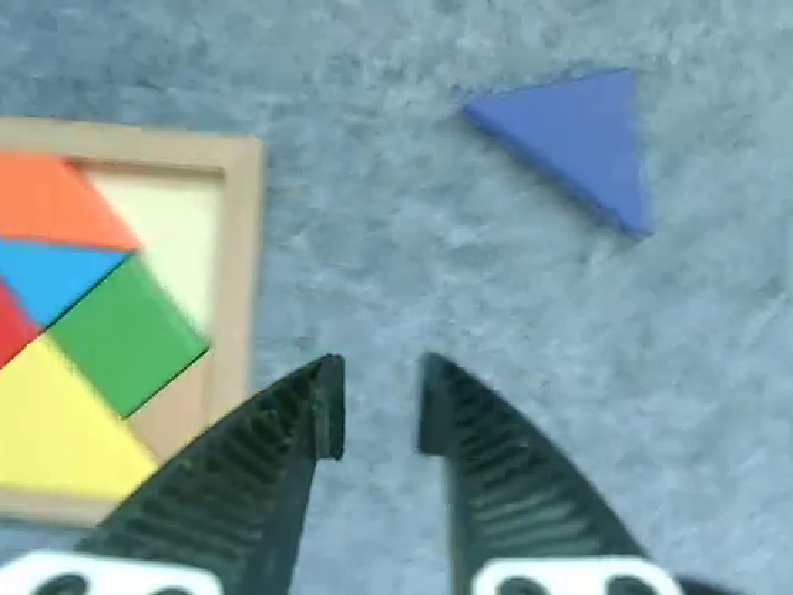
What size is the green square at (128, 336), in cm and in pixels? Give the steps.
Real span ~ 3.6 cm
Edge pixels: (90, 291), (167, 383)
Apparent span = sqrt((167 - 90)**2 + (383 - 291)**2) = 120 px
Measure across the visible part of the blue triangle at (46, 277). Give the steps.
Real span ~ 2.5 cm
Edge pixels: (41, 325), (50, 244)
Apparent span = sqrt((50 - 41)**2 + (325 - 244)**2) = 81 px
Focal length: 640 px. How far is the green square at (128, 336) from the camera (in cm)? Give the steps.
Distance = focal length * real span / apparent span = 640 * 3.6 / 120 = 19.2 cm
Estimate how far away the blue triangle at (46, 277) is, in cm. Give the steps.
Distance = focal length * real span / apparent span = 640 * 2.5 / 81 = 19.8 cm
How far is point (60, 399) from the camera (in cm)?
19.7
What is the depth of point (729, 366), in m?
0.196
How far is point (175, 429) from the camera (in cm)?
19.8
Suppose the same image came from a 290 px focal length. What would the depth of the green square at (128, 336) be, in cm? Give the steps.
Distance = focal length * real span / apparent span = 290 * 3.6 / 120 = 8.7 cm
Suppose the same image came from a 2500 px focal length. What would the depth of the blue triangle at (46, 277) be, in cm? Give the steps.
Distance = focal length * real span / apparent span = 2500 * 2.5 / 81 = 77.2 cm
